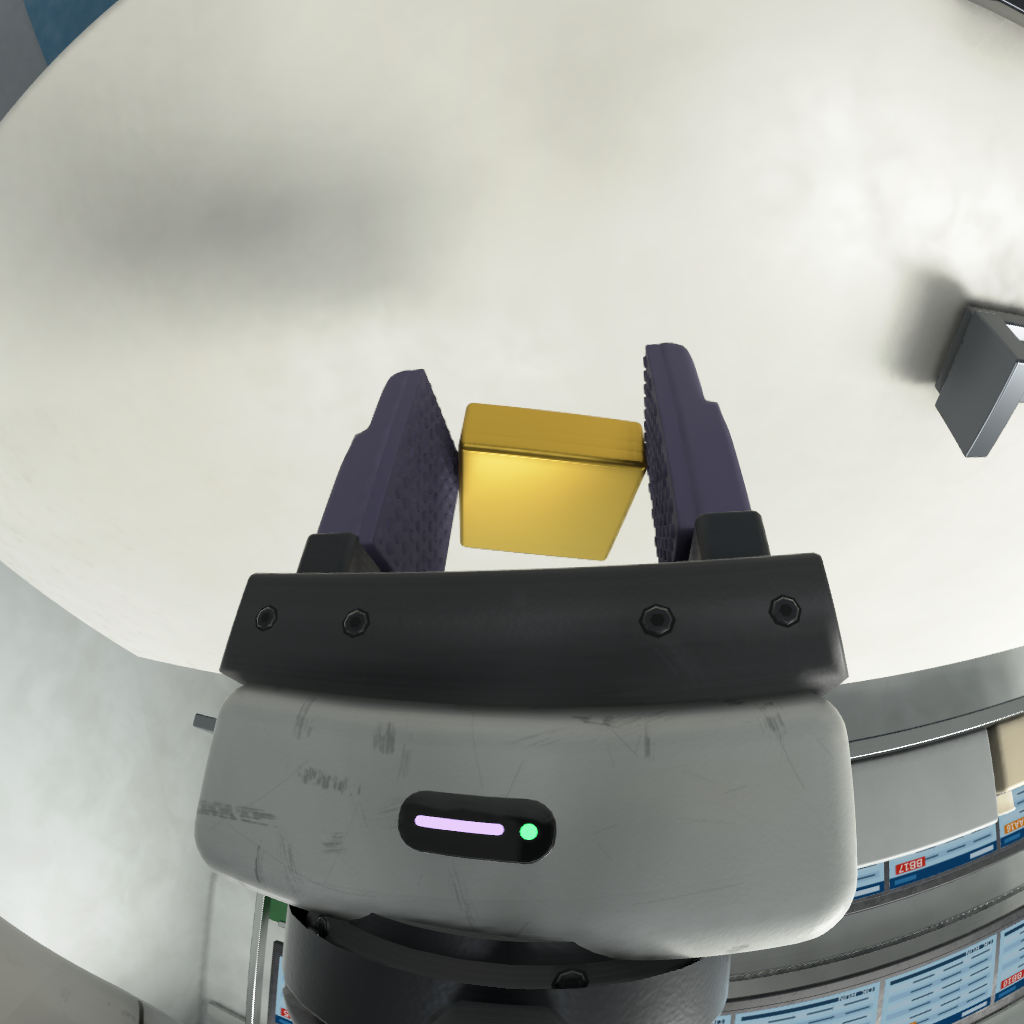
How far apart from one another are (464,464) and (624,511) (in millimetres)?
48

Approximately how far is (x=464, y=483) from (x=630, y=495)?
0.151 feet

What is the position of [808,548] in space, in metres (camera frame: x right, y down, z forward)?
(0.253, 0.031, 0.369)

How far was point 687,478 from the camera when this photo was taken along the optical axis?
8.3 cm

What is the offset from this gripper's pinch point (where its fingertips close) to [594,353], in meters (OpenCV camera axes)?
(0.034, -0.055, 0.114)

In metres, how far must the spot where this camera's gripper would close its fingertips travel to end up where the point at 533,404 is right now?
0.150

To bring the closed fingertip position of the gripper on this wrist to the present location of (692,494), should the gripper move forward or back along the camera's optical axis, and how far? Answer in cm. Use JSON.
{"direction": "back", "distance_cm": 4.8}

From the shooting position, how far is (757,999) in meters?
1.159

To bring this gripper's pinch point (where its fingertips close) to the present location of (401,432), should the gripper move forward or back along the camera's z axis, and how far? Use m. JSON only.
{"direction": "back", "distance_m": 0.023}

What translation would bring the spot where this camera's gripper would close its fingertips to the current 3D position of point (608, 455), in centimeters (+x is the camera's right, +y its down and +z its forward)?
(1.7, 1.2, -0.3)

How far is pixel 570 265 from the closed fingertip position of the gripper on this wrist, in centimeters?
11.5

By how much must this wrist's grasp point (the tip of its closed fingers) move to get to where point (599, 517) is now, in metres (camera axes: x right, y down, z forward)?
(0.018, 0.028, 0.015)

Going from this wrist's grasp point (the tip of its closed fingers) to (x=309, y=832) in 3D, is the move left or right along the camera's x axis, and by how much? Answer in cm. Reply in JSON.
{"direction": "left", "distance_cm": 3.5}

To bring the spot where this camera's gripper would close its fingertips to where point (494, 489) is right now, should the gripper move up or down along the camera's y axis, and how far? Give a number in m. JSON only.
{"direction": "down", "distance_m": 0.021}

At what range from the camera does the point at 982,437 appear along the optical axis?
0.574ft

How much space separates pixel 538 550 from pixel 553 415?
4.8 cm

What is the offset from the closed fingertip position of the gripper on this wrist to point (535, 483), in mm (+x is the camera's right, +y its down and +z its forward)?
(-2, 19, 5)

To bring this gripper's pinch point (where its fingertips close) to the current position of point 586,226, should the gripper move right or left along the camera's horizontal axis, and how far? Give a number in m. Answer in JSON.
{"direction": "right", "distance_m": 0.024}

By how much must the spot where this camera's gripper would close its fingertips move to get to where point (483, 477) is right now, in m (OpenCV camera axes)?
(-0.016, 0.018, 0.005)

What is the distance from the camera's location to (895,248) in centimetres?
16.3
